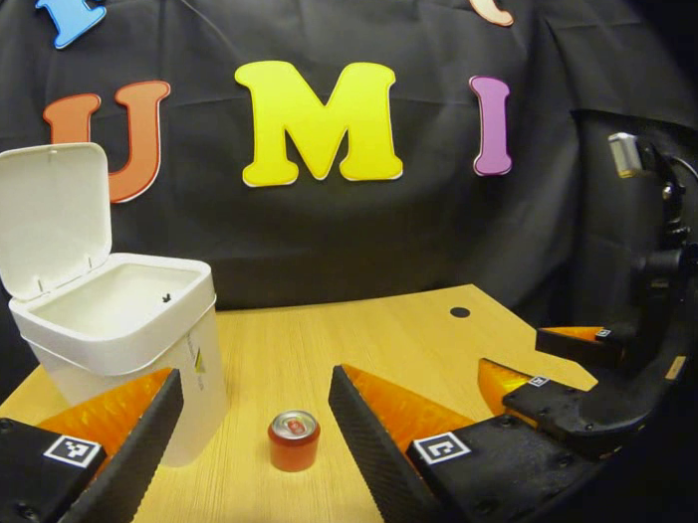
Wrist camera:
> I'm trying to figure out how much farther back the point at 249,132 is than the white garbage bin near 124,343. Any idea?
0.359m
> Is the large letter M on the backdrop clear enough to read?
Yes, it's clearly legible
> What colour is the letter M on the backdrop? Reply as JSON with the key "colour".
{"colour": "yellow"}
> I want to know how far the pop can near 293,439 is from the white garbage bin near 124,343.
0.215m
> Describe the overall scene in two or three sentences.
A wooden table stands in front of a black cloth backdrop decorated with colourful letters. On the table are a white bin with its lid open and a small red can, with black and orange gripper fingers in the foreground. Another dark gripper device is visible on the right.
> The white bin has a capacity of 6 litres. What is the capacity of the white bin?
6 litres
